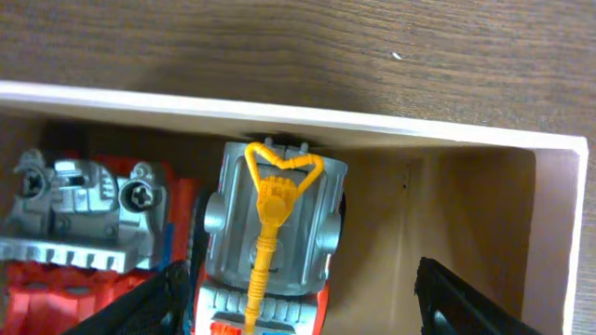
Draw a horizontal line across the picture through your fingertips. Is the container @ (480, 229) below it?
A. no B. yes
A
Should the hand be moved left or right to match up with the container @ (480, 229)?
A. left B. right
B
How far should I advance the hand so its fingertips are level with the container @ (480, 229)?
0.013 meters.
